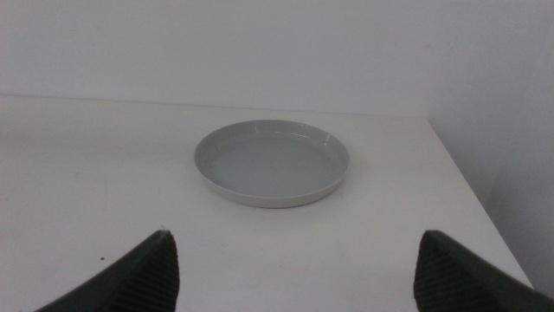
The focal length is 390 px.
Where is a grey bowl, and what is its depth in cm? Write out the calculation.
Pixel: (272, 161)
Opposite edges: (196, 164), (349, 164)
Size in pixels = 349 - 196 = 153 px
Real size ≈ 17.8 cm
Depth = focal length · real size / size in pixels = 390 · 17.8 / 153 = 45.4 cm
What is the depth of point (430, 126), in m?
0.604
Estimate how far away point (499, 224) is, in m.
0.634
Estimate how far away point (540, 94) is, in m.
0.555
